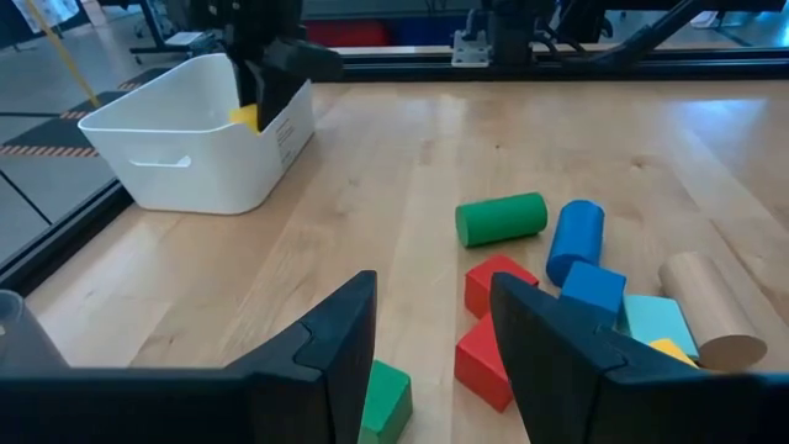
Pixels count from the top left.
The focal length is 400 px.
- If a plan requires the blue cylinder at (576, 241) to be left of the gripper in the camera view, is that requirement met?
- No.
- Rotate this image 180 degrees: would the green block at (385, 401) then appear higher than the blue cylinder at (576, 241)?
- Yes.
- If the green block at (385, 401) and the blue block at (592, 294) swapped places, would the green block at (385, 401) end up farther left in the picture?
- No.
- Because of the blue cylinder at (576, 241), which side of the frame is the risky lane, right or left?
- Right.
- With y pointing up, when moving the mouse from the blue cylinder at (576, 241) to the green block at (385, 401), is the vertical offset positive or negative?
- Negative.
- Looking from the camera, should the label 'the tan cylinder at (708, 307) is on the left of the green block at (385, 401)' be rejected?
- Yes.
